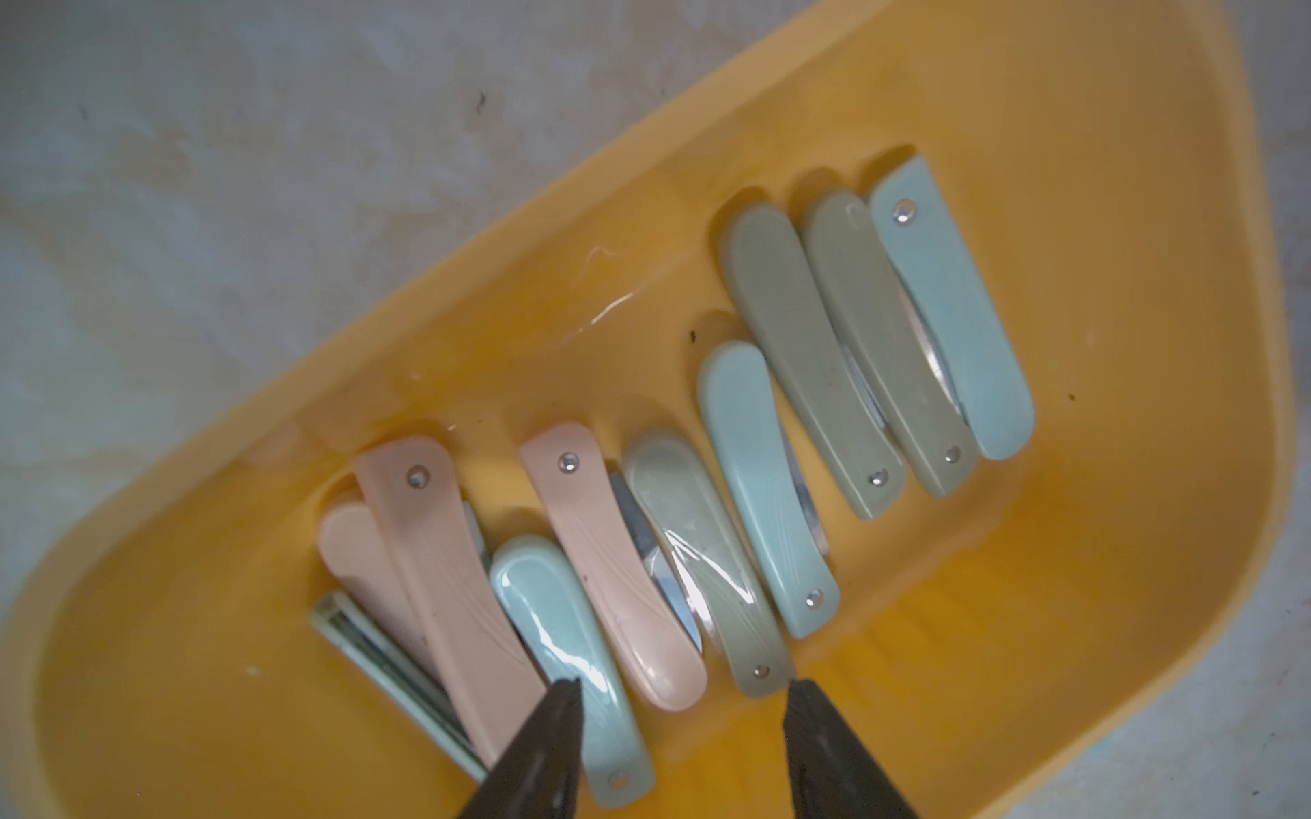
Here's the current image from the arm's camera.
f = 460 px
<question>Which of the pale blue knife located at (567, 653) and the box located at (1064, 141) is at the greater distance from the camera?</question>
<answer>the pale blue knife</answer>
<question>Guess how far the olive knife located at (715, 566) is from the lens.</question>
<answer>approximately 14.0 centimeters</answer>
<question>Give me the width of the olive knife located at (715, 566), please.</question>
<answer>approximately 2.1 centimeters</answer>
